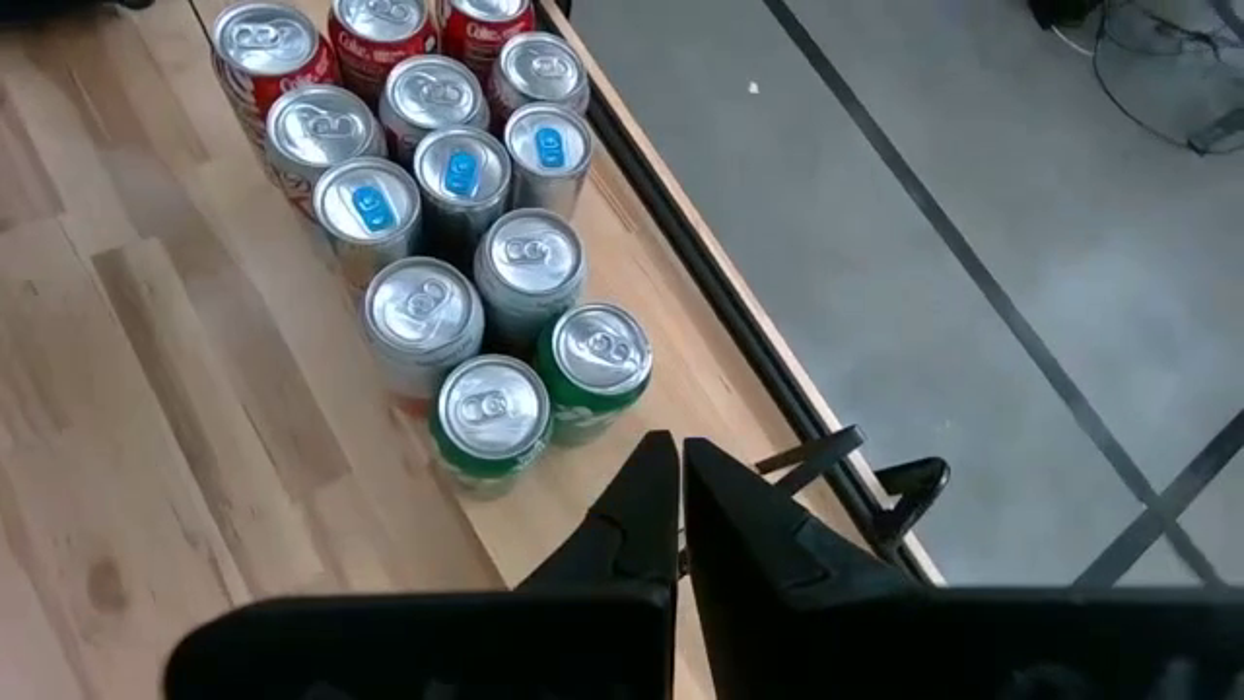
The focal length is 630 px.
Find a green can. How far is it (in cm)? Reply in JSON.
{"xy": [593, 352], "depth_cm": 34.0}
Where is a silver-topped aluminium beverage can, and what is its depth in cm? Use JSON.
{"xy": [547, 129], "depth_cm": 37.0}
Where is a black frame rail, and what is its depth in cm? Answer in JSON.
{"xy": [914, 483], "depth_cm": 53.4}
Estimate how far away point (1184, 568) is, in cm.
166.9
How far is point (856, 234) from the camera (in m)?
1.774
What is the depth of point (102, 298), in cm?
44.1
